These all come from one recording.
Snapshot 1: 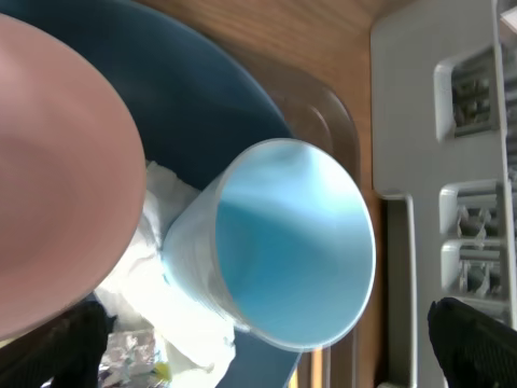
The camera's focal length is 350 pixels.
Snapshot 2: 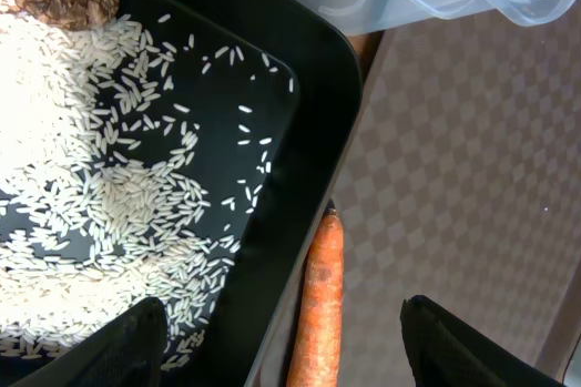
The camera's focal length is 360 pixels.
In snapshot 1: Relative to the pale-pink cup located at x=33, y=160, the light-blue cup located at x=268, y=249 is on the right in the image.
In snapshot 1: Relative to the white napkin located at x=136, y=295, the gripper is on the right.
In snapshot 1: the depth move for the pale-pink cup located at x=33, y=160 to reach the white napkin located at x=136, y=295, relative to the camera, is farther
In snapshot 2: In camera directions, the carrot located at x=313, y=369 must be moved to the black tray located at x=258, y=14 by 25mm left, 165mm up and 45mm back.
